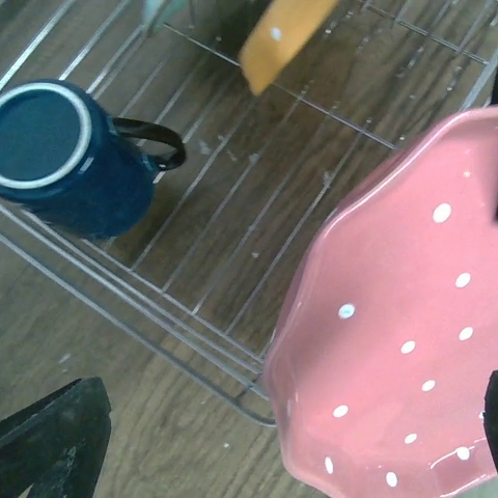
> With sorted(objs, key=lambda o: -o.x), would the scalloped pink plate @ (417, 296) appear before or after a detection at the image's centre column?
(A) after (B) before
(B) before
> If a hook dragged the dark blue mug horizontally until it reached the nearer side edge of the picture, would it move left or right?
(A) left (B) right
(A) left
